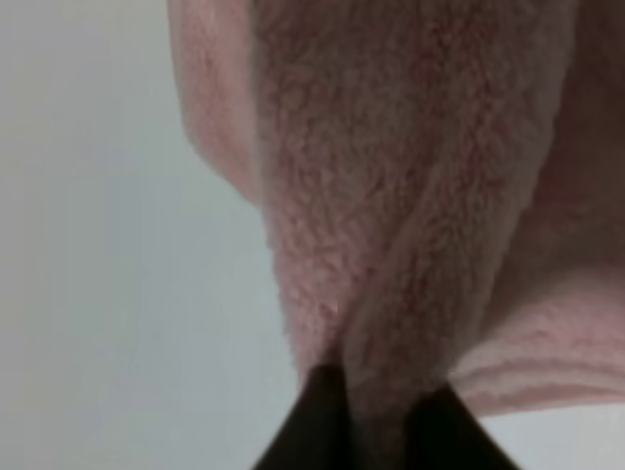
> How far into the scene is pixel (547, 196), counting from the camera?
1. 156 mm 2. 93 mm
1
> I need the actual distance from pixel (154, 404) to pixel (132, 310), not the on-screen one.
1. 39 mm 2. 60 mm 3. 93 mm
1
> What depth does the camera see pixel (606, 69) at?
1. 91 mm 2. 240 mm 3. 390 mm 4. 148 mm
4
